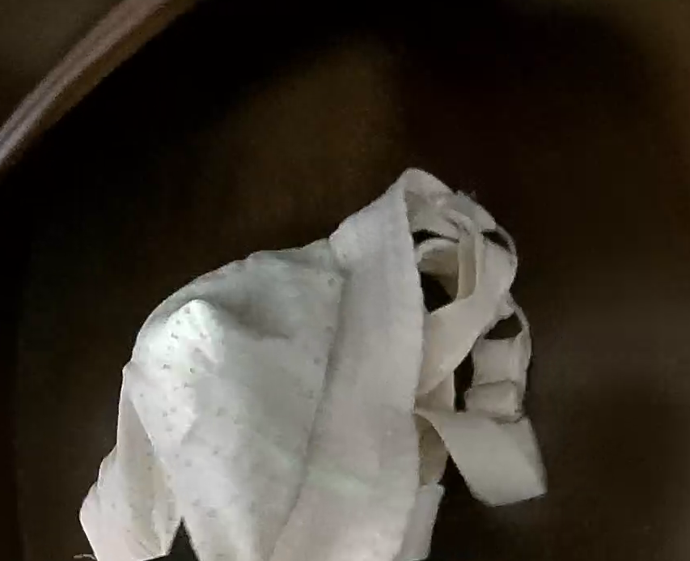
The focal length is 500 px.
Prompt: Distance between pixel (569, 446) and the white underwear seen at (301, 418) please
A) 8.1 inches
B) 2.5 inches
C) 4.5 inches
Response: B)

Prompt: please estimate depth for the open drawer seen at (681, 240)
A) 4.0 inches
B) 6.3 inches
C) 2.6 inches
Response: A)

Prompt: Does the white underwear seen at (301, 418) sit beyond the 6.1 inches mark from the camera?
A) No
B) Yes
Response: A)

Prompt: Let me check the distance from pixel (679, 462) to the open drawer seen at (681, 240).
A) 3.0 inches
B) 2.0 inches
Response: B)

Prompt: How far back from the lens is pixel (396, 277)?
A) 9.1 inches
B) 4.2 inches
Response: B)

